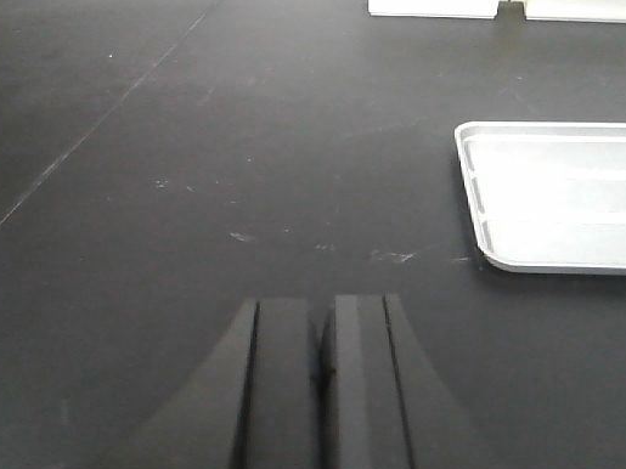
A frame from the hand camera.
The spot at pixel (259, 92) lies at roughly 0.475 m from the camera.
Checking the spot at pixel (294, 413) against the spot at pixel (328, 13), the farther from the camera turns out to be the spot at pixel (328, 13).
Comparing the spot at pixel (552, 440) and the spot at pixel (315, 373), the smaller distance from the camera belongs to the spot at pixel (315, 373).
Straight-line distance, the spot at pixel (315, 373) to the spot at pixel (328, 13): 0.588 m.
The distance from the spot at pixel (340, 416) to the spot at pixel (552, 440) is 0.184 m.
In the depth comparison of the spot at pixel (340, 416) and the spot at pixel (178, 106), the closer one is the spot at pixel (340, 416).
The straight-line distance between the spot at pixel (178, 106) and the spot at pixel (294, 413) is 0.407 m.
